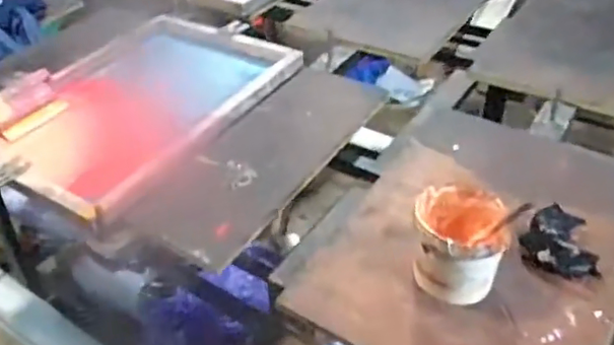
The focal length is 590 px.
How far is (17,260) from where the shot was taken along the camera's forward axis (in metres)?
1.88

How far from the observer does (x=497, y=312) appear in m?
0.86

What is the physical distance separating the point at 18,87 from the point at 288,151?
593 mm

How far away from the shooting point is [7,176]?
106.5 cm

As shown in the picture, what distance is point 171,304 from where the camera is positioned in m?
1.62

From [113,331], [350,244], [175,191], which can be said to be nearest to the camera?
[350,244]

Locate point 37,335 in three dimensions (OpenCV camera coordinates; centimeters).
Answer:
(-85.9, 51.7, 185.1)

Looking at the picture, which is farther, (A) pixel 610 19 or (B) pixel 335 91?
(A) pixel 610 19

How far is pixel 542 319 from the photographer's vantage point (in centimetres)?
85.4

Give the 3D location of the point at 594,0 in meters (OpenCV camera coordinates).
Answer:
(0.805, -0.488, 1.723)

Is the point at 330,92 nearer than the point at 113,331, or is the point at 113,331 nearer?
the point at 330,92

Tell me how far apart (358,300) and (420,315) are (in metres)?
0.09

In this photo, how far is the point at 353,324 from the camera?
2.754ft

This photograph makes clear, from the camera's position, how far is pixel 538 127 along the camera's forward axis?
1.29 m

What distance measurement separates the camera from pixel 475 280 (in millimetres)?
844

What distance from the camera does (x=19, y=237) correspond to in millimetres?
1949

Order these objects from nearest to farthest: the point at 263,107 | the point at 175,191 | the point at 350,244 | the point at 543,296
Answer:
the point at 543,296
the point at 350,244
the point at 175,191
the point at 263,107

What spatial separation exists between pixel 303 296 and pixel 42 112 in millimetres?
782

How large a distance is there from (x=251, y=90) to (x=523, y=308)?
27.48 inches

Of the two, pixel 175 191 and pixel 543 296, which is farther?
pixel 175 191

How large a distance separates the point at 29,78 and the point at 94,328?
2.898 ft

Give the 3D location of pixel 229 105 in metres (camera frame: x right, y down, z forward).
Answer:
(-0.168, -0.147, 1.264)

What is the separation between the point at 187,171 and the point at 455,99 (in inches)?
27.10
